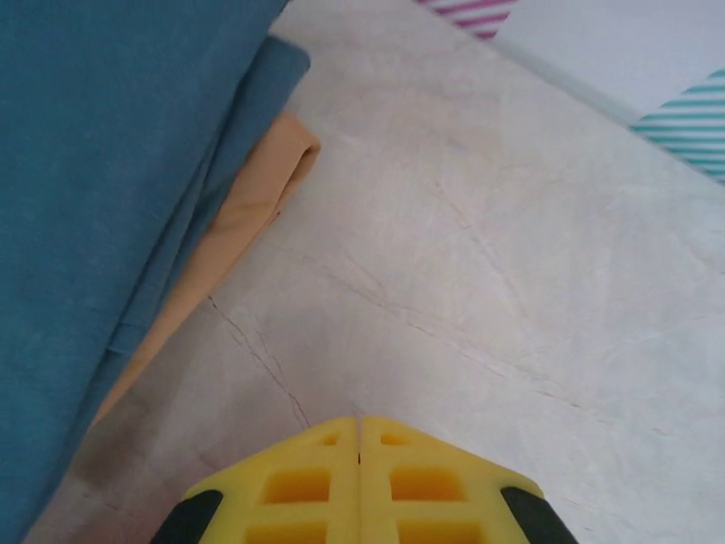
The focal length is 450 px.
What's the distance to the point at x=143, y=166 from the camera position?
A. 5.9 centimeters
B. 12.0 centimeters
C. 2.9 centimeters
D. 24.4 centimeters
B.
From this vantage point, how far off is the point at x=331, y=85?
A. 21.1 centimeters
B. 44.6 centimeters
A.
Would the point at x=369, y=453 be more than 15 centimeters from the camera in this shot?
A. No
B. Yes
A.
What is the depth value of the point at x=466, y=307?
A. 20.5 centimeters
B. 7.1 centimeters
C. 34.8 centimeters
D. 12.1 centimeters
A.
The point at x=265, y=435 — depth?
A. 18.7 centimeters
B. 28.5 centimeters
A.
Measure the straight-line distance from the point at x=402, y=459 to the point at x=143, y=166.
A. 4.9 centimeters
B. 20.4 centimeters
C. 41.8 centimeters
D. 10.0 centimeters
D.
